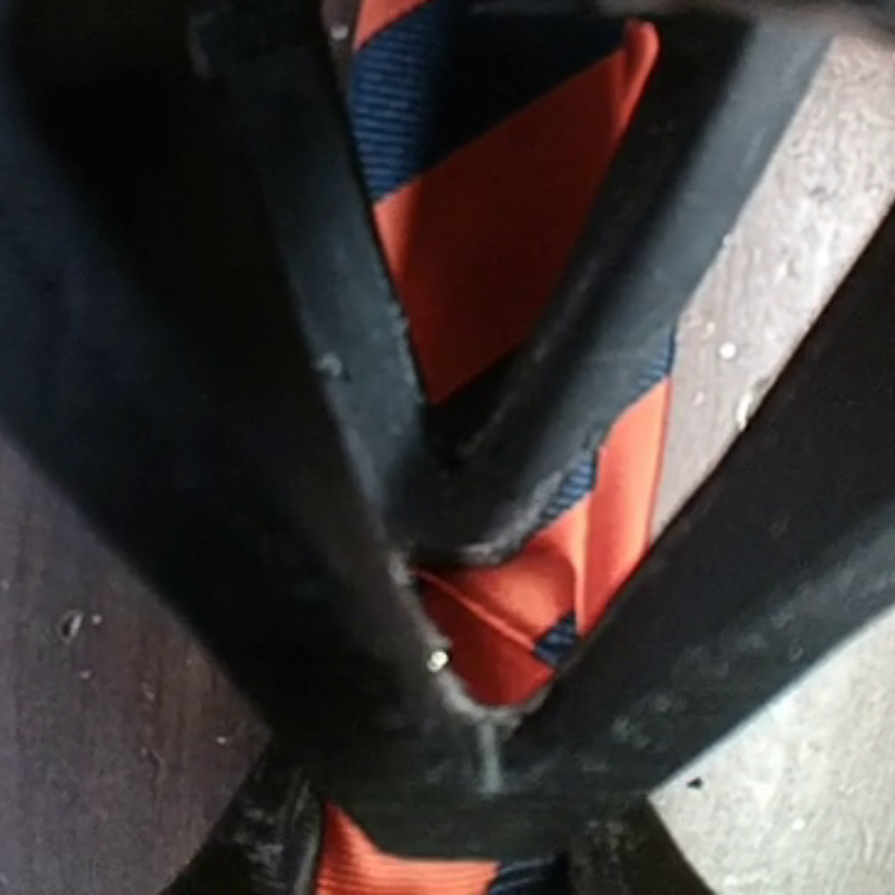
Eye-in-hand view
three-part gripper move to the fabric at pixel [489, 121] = right 0.6 centimeters / up 6.9 centimeters / forward 4.2 centimeters
